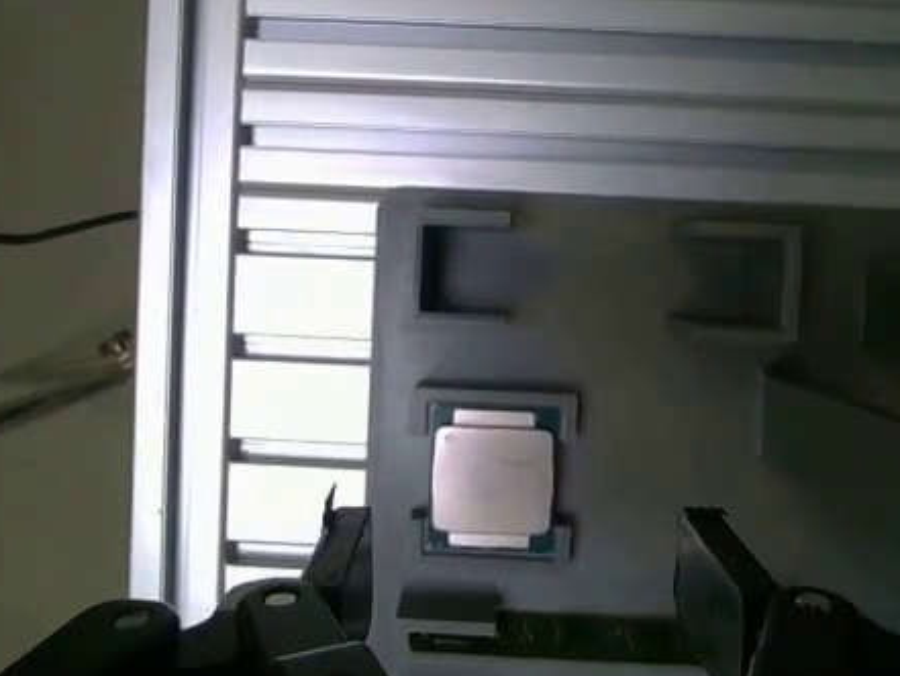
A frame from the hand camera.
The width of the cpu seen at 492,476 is 4.3 cm.
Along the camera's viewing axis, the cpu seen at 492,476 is 28.3 cm out.
